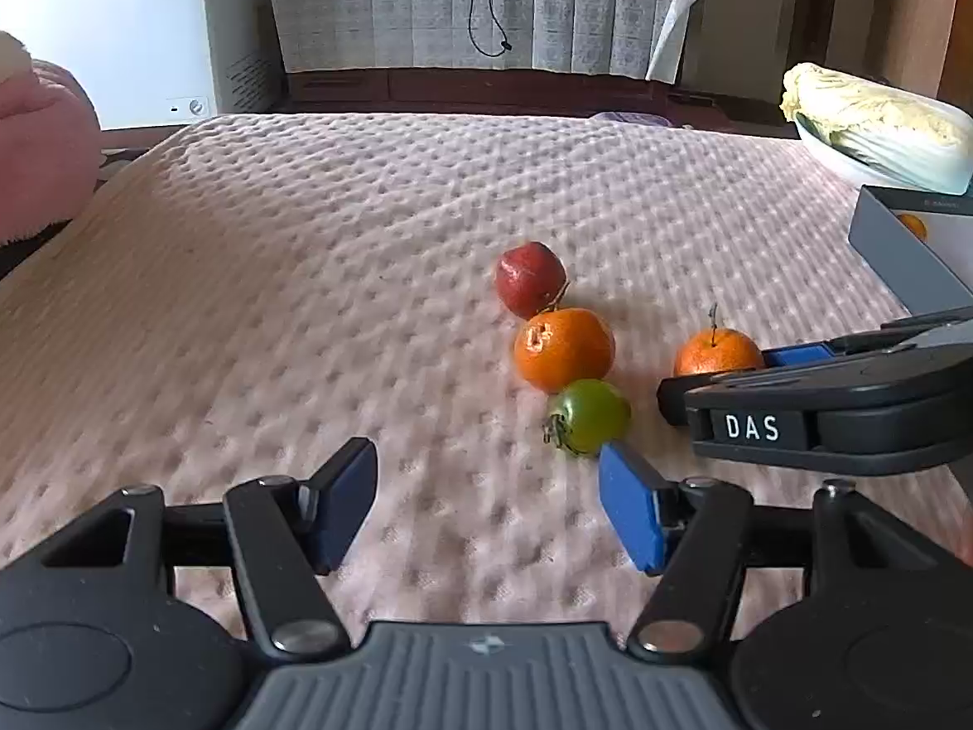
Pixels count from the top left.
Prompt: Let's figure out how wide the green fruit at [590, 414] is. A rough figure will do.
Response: 1 inch.

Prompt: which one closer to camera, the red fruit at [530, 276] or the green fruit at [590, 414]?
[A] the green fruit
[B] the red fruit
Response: A

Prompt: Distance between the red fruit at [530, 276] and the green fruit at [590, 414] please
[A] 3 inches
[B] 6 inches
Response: A

